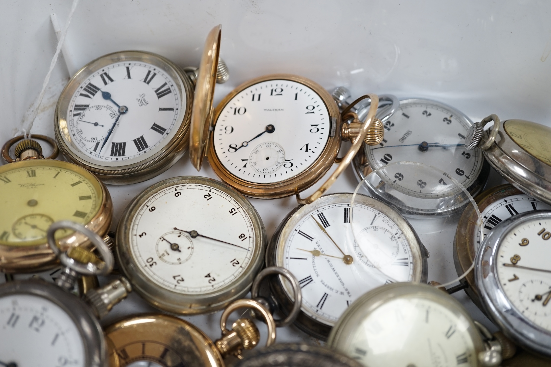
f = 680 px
[request] Ignore everything else; how wide is the half hunter pocket watch located at (277, 137)? [m] Return JSON.
[reply] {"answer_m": 0.045}
[request] Hey, how wide's the open face pocket watch located at (131, 112)? [m] Return JSON.
[reply] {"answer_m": 0.048}
[request] Set the gripper width for the cracked enamel dial located at (343, 254): how wide is it? [m] Return JSON.
[reply] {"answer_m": 0.046}
